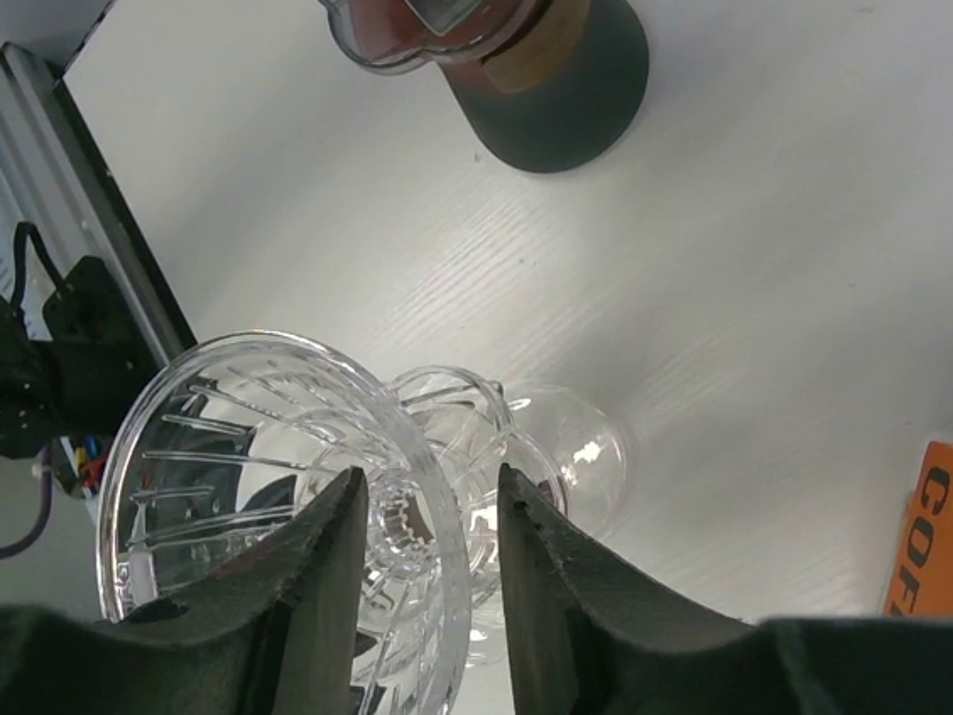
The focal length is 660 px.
Checking: how far is the orange box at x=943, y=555 from my camera right now? I need it in millimetres.
219
Which way is the orange box from the fingertips, left or right, and how far? I need it in millimetres. Count right as positive.
169
